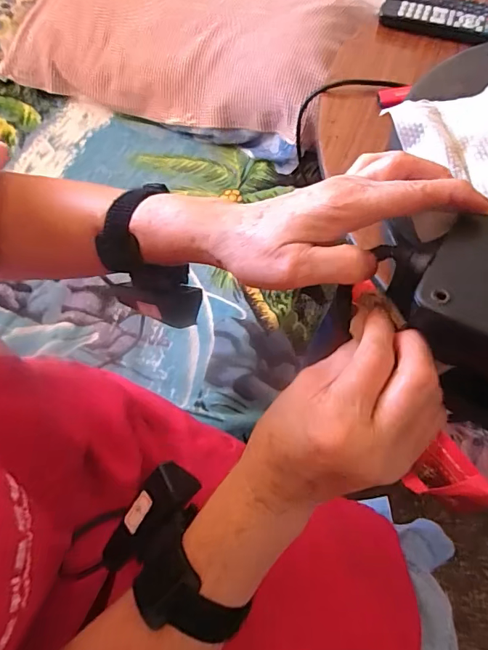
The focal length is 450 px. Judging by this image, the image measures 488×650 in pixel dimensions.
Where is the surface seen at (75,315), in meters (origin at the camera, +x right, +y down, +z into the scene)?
(-0.244, -0.024, 0.745)

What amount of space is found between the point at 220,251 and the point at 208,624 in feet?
0.708

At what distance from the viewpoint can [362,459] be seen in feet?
0.759

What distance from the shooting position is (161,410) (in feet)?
1.656

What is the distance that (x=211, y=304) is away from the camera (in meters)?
0.722

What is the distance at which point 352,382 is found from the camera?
237 millimetres

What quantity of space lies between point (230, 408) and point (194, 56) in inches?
24.90

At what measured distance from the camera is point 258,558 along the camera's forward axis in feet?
0.935

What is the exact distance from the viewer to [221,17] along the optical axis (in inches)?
30.91

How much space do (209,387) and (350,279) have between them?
43.2 centimetres

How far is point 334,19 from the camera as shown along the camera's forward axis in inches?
29.16

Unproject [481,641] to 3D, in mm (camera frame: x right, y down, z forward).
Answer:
(467, 596, 868)

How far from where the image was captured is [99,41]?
2.894 ft

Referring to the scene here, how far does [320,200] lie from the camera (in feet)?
0.848

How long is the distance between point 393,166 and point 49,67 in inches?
35.16

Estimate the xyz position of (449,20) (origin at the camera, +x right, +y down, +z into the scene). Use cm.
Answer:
(27.9, -41.1, 53.7)
